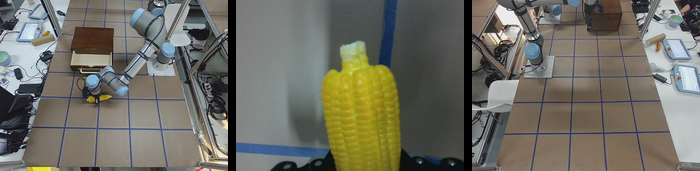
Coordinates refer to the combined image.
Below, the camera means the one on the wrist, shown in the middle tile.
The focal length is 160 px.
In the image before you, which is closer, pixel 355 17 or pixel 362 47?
pixel 362 47

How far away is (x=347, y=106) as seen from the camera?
0.093m

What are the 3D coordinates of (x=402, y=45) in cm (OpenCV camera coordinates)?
(4.4, -3.5, 14.4)

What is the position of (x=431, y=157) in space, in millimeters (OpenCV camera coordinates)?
(79, 70, 161)

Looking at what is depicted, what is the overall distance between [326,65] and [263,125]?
8.7cm

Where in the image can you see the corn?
[360,121]

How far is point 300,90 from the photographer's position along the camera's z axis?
15.6 centimetres

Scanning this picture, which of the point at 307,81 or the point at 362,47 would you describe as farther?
the point at 307,81

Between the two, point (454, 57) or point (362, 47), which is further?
point (454, 57)

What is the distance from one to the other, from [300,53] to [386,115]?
9.7 centimetres

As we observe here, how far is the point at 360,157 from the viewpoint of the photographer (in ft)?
0.315

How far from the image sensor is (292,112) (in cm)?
16.0

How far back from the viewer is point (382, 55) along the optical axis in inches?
5.79

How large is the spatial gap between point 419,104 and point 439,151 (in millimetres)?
52

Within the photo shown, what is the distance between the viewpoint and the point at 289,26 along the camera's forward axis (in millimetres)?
143

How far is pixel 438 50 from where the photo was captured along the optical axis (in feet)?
0.470

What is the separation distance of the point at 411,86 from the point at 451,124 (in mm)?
54

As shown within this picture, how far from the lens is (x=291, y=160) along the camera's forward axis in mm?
169
